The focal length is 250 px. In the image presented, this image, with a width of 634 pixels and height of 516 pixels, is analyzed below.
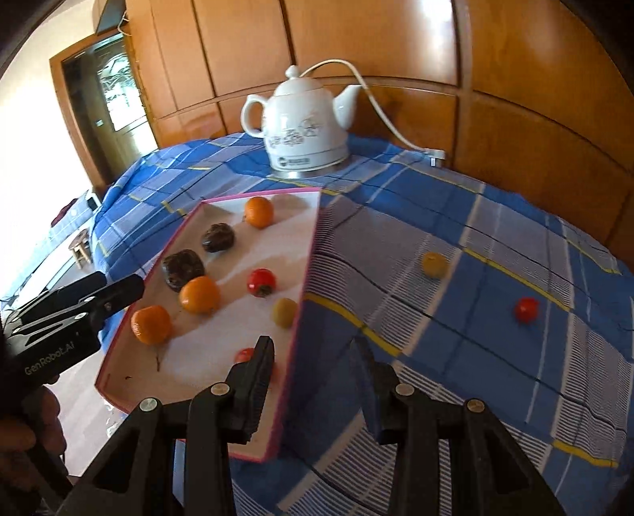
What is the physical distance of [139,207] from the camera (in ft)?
1.574

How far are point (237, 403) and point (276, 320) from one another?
12.6 cm

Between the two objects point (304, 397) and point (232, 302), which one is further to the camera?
point (232, 302)

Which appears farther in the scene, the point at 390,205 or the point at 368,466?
the point at 390,205

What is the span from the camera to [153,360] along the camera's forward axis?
184mm

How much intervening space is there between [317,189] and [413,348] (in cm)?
21.8

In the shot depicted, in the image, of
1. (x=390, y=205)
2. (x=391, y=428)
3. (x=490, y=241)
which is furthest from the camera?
(x=390, y=205)

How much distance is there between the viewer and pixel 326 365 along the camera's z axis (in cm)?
17.2

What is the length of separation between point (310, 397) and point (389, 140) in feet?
1.631

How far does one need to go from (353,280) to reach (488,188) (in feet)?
1.048

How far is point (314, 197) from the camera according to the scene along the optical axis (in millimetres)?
312

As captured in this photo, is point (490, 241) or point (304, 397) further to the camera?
point (490, 241)

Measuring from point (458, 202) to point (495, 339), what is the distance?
0.704 feet

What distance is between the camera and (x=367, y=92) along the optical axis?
34.7 centimetres

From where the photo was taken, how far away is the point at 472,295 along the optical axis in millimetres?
206

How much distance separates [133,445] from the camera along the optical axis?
40 millimetres

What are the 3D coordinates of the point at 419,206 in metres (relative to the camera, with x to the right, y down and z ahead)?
(0.140, -0.072, 0.309)

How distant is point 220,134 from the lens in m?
0.809

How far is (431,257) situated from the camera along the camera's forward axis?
21.8 cm

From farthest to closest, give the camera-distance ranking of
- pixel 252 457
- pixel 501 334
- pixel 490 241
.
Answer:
pixel 490 241 > pixel 501 334 > pixel 252 457

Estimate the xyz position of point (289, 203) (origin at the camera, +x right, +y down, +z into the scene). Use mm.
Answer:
(-37, -73, 324)

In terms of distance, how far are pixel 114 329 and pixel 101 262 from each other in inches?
8.58

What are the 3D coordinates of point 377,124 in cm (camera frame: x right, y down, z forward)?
(12.8, -28.7, 46.0)
